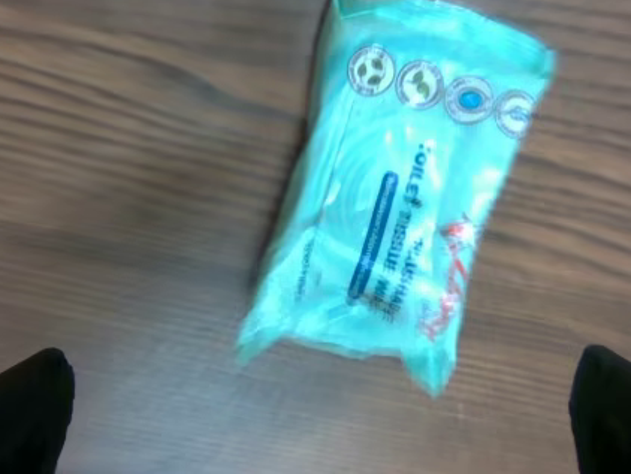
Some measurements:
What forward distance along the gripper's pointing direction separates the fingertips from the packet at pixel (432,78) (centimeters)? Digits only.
7.9
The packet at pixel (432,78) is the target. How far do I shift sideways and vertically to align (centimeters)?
3.9 to the right, then 4.2 up
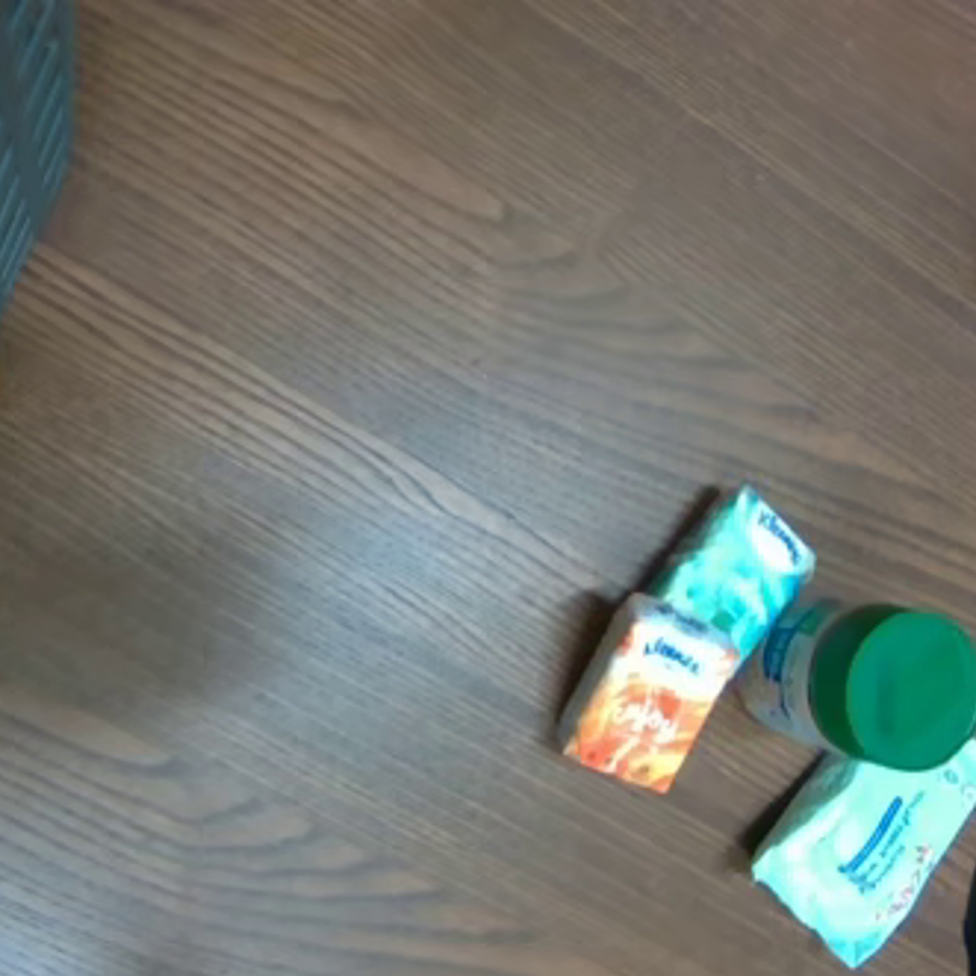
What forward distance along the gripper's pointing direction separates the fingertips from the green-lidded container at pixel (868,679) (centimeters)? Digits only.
24.4
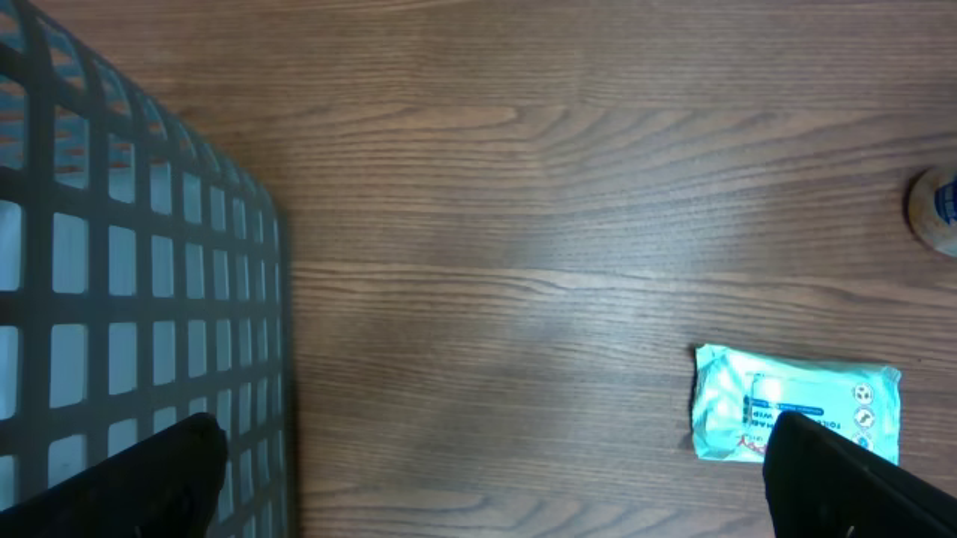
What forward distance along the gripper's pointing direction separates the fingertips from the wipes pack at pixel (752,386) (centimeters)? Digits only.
17.7
